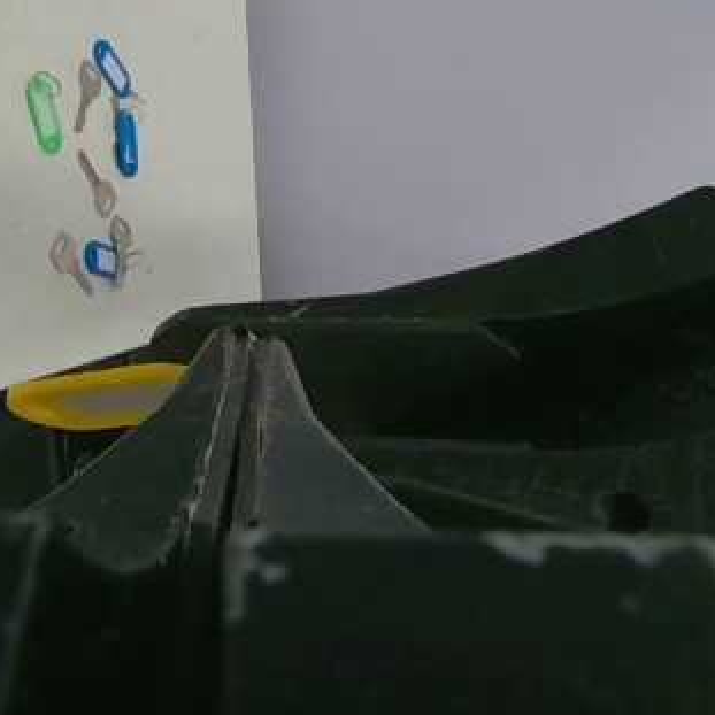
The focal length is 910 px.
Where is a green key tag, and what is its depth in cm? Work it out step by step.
Pixel: (42, 88)
Edges: (40, 72), (48, 154)
Span in the image = sqrt((48 - 40)**2 + (154 - 72)**2) = 82 px
Real span ~ 5.1 cm
Distance = focal length * real span / span in the image = 910 * 5.1 / 82 = 56.6 cm
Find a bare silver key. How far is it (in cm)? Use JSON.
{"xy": [63, 254], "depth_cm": 57.7}
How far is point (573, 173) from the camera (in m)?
0.822
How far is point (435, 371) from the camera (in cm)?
18.6
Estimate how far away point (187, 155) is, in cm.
74.5
